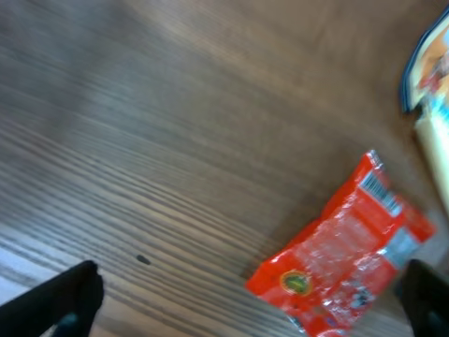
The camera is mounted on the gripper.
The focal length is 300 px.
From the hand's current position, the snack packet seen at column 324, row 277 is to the right.
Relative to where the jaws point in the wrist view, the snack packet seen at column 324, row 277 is 5.4 in down.
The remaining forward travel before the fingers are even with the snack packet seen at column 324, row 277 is 5.2 in.
